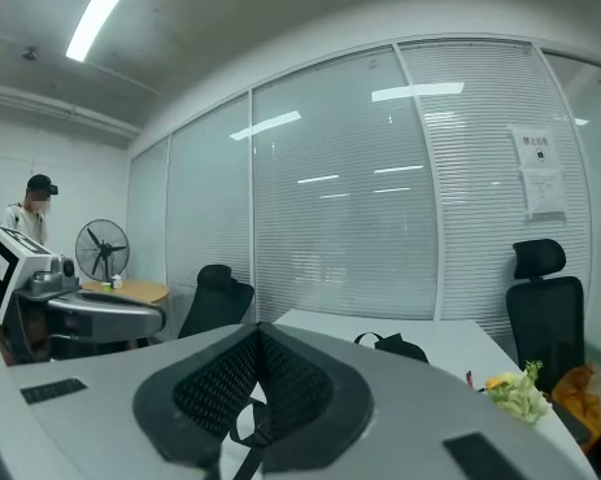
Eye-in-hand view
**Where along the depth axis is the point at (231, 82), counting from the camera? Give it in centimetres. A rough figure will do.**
Depth: 131 cm.

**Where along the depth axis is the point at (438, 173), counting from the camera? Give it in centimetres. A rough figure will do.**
Depth: 91 cm.

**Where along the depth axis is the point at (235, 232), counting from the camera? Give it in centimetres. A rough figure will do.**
Depth: 132 cm.

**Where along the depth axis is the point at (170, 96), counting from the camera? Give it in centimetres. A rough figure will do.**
Depth: 166 cm.

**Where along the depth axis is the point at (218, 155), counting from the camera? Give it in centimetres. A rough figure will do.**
Depth: 138 cm.

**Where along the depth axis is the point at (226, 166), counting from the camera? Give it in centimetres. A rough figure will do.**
Depth: 135 cm.

